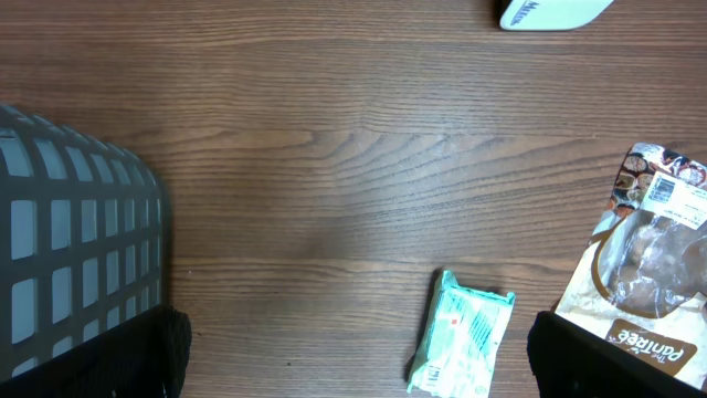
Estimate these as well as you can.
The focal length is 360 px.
farthest of the surface at <64, 312> and the surface at <639, 266>: surface at <639, 266>
the surface at <105, 101> depth value (mm): 336
the surface at <376, 189> depth (mm): 348
the surface at <203, 250> camera distance (mm): 344
distance camera to the surface at <562, 236> (mm): 357
range to the surface at <491, 69> (mm): 349
real distance the surface at <491, 69> to the surface at <64, 312> (mm): 376
